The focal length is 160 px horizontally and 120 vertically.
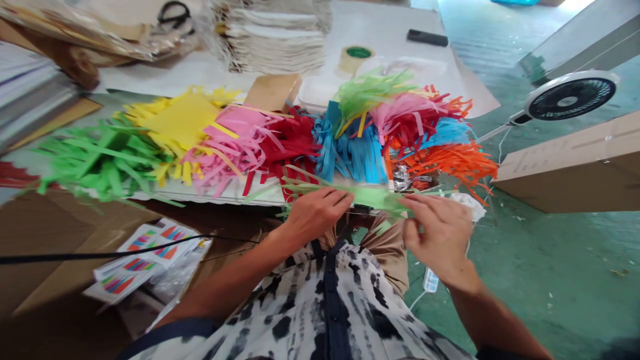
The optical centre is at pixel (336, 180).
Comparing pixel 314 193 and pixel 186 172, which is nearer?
pixel 314 193

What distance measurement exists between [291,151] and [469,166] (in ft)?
1.32

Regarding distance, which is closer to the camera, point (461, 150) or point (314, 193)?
point (314, 193)

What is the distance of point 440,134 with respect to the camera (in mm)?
351

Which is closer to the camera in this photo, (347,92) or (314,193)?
(314,193)

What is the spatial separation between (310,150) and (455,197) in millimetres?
347

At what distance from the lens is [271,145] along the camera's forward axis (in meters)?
0.33

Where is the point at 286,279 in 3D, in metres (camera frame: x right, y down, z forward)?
(-0.116, 0.305, 0.366)

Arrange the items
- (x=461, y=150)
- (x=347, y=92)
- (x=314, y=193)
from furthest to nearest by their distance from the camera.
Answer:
1. (x=461, y=150)
2. (x=347, y=92)
3. (x=314, y=193)

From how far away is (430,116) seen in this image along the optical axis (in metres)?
0.33

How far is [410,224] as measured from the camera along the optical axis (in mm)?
235

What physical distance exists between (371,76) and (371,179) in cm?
26.1

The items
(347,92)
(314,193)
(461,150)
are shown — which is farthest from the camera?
(461,150)

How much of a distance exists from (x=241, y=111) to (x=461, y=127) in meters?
0.46

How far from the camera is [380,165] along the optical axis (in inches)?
14.45

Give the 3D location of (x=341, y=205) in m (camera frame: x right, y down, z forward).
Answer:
(0.009, 0.054, 0.261)

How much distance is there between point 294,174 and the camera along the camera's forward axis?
0.34m

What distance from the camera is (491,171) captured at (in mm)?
352

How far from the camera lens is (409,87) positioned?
29.8cm

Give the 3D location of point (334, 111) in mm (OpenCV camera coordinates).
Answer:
(-4, -199, 342)

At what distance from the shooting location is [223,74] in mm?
462

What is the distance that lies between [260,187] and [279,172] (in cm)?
6.2

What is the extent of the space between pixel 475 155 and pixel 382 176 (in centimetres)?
22.3
